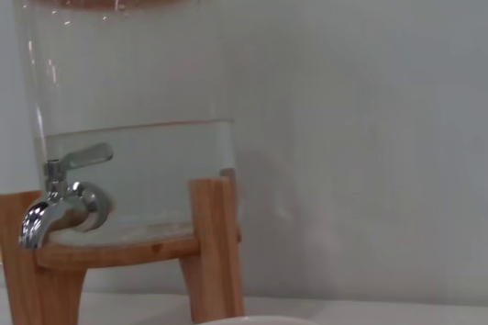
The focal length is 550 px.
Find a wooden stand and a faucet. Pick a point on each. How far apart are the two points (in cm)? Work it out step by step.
Wooden stand: at (46, 277), depth ≈ 41.3 cm
Faucet: at (80, 205), depth ≈ 36.0 cm
Offset across the image ≈ 7.1 cm
Depth offset = 41.3 − 36.0 = 5.3 cm
Distance = √(offset across the image² + depth offset²) = √(7.1² + 5.3²) = 8.9 cm
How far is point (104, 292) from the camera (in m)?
0.676
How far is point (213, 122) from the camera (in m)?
0.409
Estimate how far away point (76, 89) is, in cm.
37.4
